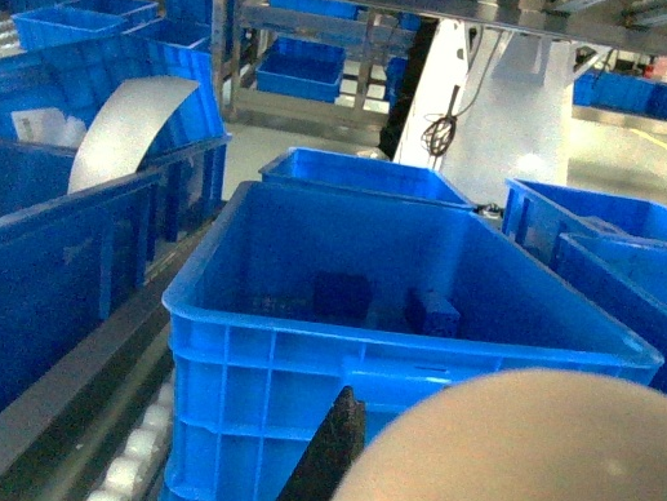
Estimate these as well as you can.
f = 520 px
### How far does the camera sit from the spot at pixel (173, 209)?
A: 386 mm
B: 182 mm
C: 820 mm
C

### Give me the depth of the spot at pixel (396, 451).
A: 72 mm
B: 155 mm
A

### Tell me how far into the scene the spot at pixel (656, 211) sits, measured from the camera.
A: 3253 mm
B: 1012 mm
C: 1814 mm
B

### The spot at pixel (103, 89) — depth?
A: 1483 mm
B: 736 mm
B

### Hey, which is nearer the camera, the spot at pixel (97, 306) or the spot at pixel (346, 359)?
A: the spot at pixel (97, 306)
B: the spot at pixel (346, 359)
B

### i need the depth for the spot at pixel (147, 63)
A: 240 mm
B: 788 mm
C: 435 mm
B

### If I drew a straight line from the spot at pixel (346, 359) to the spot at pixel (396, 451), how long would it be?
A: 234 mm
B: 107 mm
A

